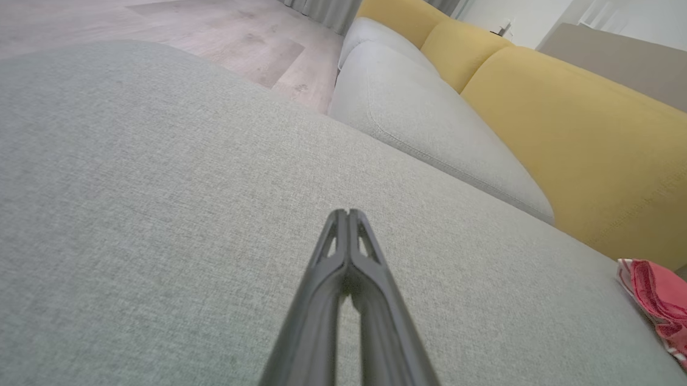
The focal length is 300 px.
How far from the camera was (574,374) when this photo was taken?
221mm

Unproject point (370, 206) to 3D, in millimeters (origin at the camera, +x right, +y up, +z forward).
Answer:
(24, -13, 265)

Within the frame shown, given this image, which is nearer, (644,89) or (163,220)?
(163,220)

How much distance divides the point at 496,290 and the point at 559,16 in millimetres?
1947

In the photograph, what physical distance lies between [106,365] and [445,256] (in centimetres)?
23.5

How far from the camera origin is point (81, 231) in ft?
0.476

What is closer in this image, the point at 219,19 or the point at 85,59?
the point at 85,59

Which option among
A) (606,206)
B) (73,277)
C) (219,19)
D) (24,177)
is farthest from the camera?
(219,19)

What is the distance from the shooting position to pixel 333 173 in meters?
0.283

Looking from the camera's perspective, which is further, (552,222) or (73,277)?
(552,222)

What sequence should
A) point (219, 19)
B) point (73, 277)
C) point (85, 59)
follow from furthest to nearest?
point (219, 19)
point (85, 59)
point (73, 277)

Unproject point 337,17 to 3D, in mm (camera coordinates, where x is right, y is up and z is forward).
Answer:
(-66, 1926, 3261)

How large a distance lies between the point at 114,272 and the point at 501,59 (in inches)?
63.44

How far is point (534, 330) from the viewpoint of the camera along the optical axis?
0.778 ft

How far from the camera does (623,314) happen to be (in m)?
0.336

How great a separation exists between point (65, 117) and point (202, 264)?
0.494ft

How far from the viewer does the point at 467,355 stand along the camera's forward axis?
7.58 inches

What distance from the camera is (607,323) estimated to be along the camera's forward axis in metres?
0.299

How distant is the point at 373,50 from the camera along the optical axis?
48.64 inches

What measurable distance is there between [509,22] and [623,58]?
1107mm

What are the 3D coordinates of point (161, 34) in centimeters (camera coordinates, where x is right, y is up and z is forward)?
(-76.6, 67.0, 123.9)

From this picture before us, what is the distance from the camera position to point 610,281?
0.404m

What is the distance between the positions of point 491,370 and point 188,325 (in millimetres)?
189
